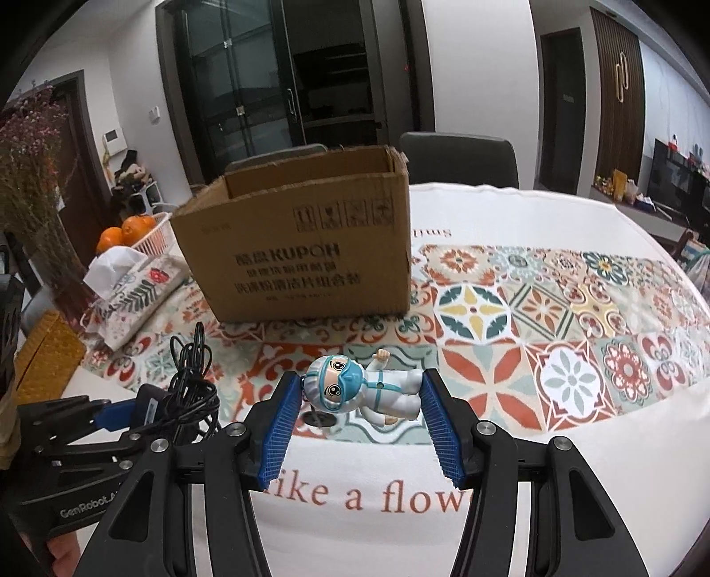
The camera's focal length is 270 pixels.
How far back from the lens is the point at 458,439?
7.2 centimetres
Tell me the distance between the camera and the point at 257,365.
26.3 centimetres
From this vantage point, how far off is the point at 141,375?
26.3 centimetres
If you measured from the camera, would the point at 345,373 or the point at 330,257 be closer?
The point at 345,373
